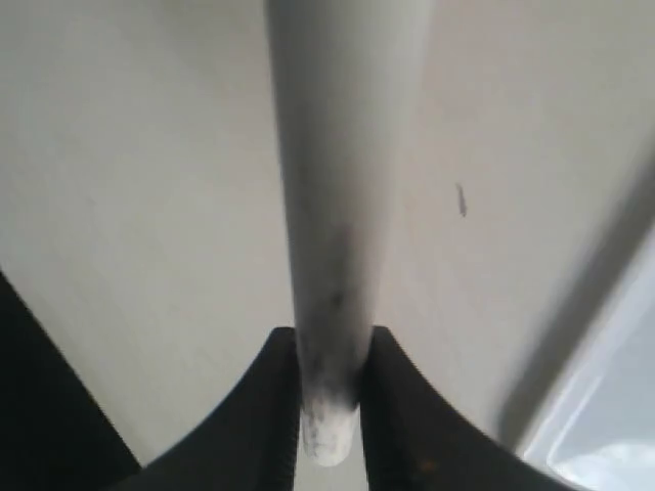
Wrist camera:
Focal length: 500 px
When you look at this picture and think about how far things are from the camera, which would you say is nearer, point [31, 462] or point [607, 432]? Point [607, 432]
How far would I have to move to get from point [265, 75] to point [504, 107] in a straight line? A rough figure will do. Approx. 0.09 m
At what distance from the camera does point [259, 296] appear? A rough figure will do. Approx. 0.24 m
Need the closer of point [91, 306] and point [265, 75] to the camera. Point [265, 75]
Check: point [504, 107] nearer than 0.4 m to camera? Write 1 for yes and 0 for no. 1
